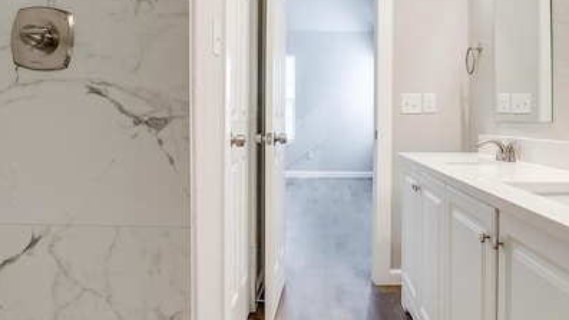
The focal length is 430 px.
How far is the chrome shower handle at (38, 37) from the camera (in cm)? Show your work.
Opposite edges: (18, 35), (59, 38)
Physical size ≈ 7.7 cm
Apparent size = √((59 − 18)² + (38 − 35)²) = 41 px
Depth = focal length × physical size ÷ apparent size = 430 × 7.7 ÷ 41 = 80.8 cm
